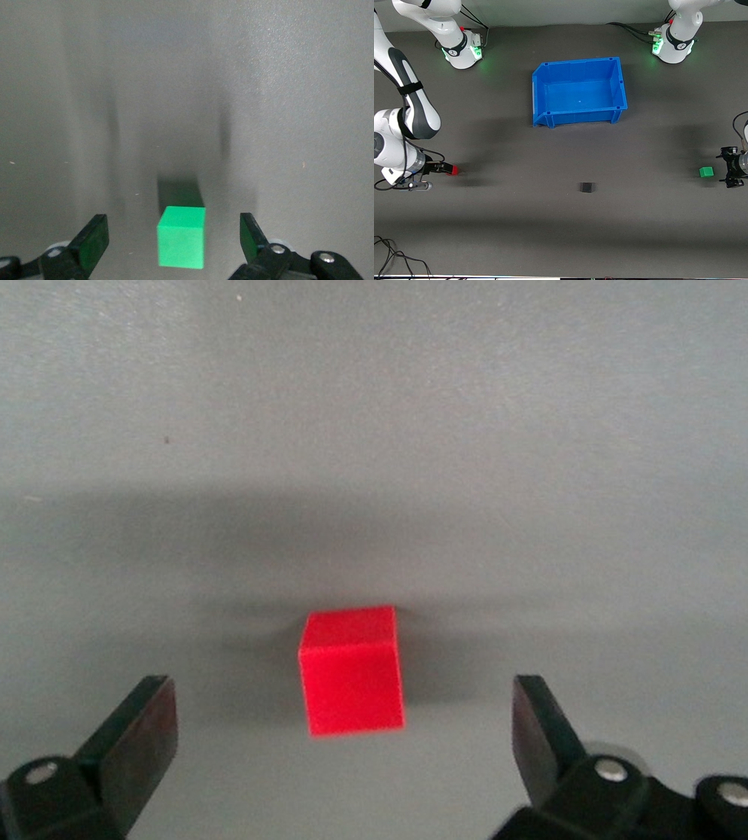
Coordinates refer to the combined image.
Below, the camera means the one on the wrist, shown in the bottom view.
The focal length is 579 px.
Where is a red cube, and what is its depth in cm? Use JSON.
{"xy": [353, 672], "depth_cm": 20.3}
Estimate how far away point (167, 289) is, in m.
0.21
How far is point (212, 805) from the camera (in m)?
0.25
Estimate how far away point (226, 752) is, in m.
0.25
